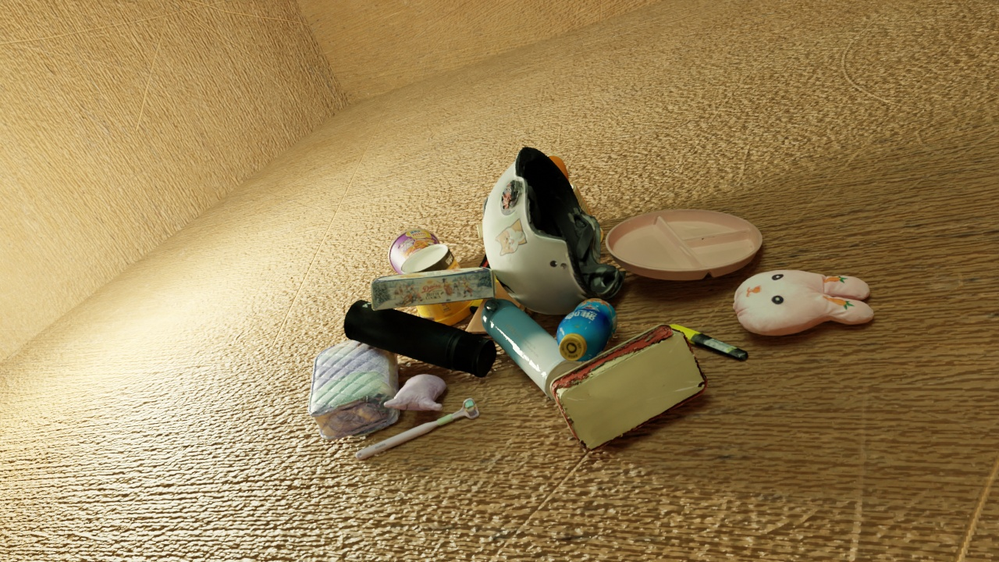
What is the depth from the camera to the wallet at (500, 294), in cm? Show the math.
Opposite edges: (465, 330), (506, 290)
Real span across the line of sight ~ 9.5 cm
Apparent span = sqrt((506 - 465)**2 + (330 - 290)**2) = 57 px
Focal length ~ 720 px
Depth = focal length * real span / apparent span = 720 * 9.5 / 57 = 120.0 cm
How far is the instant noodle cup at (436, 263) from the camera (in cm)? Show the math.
Opposite edges: (424, 248), (452, 325)
Real span across the line of sight ~ 14.6 cm
Apparent span = sqrt((452 - 424)**2 + (325 - 248)**2) = 82 px
Depth = focal length * real span / apparent span = 720 * 14.6 / 82 = 128.2 cm
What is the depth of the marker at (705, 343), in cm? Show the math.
Opposite edges: (669, 325), (748, 357)
Real span across the line of sight ~ 10.9 cm
Apparent span = sqrt((748 - 669)**2 + (357 - 325)**2) = 85 px
Depth = focal length * real span / apparent span = 720 * 10.9 / 85 = 92.3 cm
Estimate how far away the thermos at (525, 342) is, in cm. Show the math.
Opposite edges: (483, 303), (560, 375)
Real span across the line of sight ~ 15.0 cm
Apparent span = sqrt((560 - 483)**2 + (375 - 303)**2) = 105 px
Depth = focal length * real span / apparent span = 720 * 15.0 / 105 = 102.9 cm
